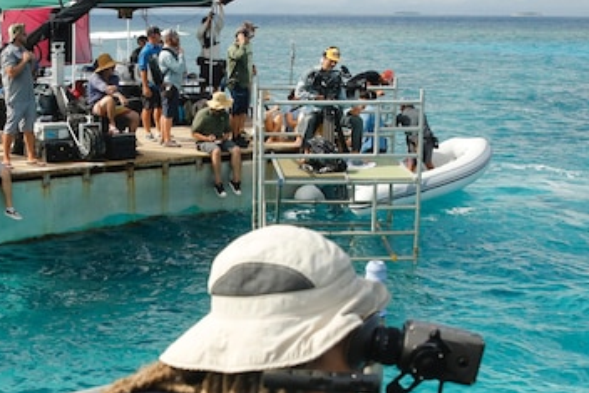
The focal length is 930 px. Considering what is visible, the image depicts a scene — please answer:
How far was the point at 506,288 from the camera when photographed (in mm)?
12765

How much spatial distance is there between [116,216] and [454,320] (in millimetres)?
5595

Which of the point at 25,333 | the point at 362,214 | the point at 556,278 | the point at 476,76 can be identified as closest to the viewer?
the point at 25,333

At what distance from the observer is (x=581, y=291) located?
12.8 m

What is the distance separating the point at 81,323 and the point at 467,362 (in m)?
9.27

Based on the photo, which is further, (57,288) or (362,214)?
(362,214)

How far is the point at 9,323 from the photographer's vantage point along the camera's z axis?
10.6 metres

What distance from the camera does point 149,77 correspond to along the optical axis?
1657cm

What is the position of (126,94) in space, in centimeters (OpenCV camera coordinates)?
(-323, -196, 1780)

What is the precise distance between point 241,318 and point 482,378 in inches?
321

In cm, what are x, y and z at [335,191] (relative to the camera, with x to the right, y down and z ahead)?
(68, -8, 1631)

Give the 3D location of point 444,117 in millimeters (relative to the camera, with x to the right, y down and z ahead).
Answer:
(5321, -2798, 34771)

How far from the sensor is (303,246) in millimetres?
2028

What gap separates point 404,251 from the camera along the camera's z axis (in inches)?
562

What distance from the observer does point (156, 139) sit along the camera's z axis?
16.8 meters

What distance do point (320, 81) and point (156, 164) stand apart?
9.22 feet

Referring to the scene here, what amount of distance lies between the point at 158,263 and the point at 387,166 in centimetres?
347

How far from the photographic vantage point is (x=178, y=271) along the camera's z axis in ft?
41.5

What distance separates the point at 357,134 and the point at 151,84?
4.59 metres

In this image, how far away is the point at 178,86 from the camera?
1648 cm

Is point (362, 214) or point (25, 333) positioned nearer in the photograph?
point (25, 333)

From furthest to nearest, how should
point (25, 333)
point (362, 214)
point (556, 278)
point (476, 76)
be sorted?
point (476, 76) > point (362, 214) > point (556, 278) > point (25, 333)

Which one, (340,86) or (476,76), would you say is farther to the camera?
(476,76)
